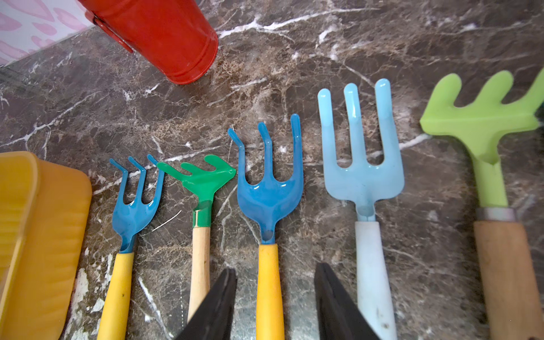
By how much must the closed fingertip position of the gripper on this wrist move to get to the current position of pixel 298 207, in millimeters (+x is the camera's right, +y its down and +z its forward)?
(24, -17, 94)

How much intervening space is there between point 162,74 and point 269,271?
297 millimetres

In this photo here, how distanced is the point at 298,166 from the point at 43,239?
30.9 centimetres

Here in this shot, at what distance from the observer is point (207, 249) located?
0.193 m

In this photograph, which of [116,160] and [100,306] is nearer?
[100,306]

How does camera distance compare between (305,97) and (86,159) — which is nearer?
(305,97)

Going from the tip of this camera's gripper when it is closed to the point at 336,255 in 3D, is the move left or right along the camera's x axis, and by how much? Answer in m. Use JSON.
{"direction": "right", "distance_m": 0.055}

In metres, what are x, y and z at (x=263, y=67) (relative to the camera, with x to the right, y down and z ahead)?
(-0.007, -0.118, 0.234)

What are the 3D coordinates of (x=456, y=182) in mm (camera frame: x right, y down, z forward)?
(152, 9, 155)

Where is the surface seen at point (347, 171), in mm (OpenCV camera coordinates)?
(71, 0, 174)

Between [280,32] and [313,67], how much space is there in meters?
0.067

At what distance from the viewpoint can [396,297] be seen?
0.498 feet

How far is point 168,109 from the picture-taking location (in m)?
0.268

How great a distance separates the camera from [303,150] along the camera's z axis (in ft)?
0.651

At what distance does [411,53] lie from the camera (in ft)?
0.609

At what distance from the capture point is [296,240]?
0.601ft

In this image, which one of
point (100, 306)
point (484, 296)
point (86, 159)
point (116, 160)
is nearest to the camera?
point (484, 296)

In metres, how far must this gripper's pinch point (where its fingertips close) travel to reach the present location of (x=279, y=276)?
0.097

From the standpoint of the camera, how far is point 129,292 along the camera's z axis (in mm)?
218

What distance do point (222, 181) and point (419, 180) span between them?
0.618 ft

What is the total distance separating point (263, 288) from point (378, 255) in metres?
0.096

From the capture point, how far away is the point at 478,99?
0.144 meters

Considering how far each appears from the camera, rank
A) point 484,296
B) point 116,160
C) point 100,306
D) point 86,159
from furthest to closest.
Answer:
1. point 86,159
2. point 116,160
3. point 100,306
4. point 484,296

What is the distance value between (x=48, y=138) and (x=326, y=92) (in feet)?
1.588

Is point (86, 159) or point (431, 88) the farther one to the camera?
point (86, 159)

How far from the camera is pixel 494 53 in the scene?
165 mm

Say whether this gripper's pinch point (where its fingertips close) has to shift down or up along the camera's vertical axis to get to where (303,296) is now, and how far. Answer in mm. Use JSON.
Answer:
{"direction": "down", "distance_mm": 55}
